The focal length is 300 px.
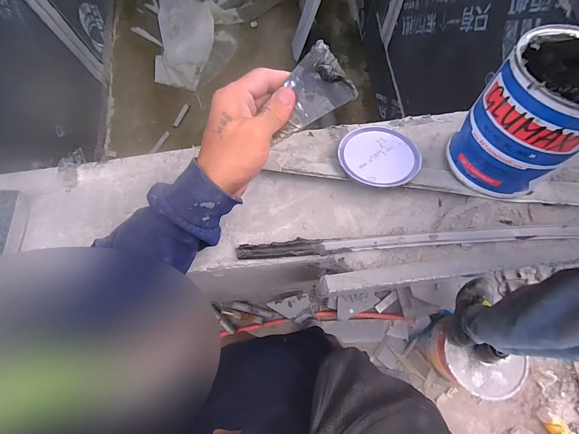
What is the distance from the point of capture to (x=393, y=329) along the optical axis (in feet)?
4.421

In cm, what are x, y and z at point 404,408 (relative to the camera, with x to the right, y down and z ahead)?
(11.6, 19.4, 30.7)

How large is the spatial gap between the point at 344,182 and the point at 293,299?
3.543ft

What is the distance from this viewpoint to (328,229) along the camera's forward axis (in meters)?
0.347

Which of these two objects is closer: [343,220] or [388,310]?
[343,220]

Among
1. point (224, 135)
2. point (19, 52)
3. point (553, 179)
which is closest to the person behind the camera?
point (224, 135)

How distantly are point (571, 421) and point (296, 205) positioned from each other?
5.318 ft

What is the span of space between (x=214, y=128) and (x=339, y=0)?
1.905 m

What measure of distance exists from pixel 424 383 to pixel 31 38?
206.9cm

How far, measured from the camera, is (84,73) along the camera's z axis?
1.419 m

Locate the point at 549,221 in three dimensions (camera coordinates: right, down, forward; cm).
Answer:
(27.9, 0.4, 32.5)

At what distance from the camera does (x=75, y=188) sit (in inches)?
14.79

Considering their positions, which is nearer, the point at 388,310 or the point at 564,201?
the point at 564,201

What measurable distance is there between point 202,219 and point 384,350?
130.5 centimetres

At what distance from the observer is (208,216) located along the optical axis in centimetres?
27.1

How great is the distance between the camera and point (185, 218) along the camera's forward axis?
0.257 metres

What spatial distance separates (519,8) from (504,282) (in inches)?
41.81

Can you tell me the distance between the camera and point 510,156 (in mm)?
275

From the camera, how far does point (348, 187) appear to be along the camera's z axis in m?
0.359

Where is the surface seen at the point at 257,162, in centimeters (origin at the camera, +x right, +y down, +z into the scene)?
(-2.7, -4.6, 25.4)

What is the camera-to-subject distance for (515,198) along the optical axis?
0.325 meters

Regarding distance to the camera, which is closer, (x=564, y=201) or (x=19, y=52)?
(x=564, y=201)

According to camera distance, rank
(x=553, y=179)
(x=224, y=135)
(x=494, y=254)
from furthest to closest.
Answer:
1. (x=553, y=179)
2. (x=494, y=254)
3. (x=224, y=135)
